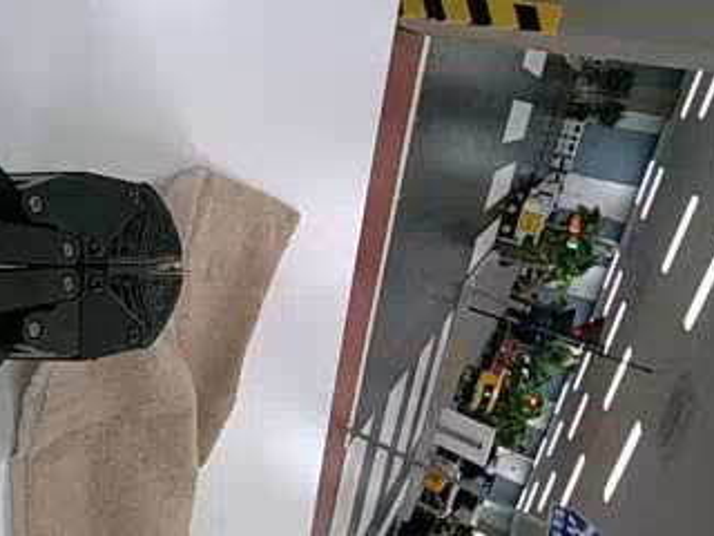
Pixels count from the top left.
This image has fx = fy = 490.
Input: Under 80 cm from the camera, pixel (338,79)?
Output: yes
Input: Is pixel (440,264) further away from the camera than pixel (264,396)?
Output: yes
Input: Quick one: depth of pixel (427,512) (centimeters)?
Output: Somewhere near 905.4 cm.
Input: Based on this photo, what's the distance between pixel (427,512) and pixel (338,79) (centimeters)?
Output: approx 989.0 cm
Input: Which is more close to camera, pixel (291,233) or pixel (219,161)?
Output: Pixel (219,161) is in front.
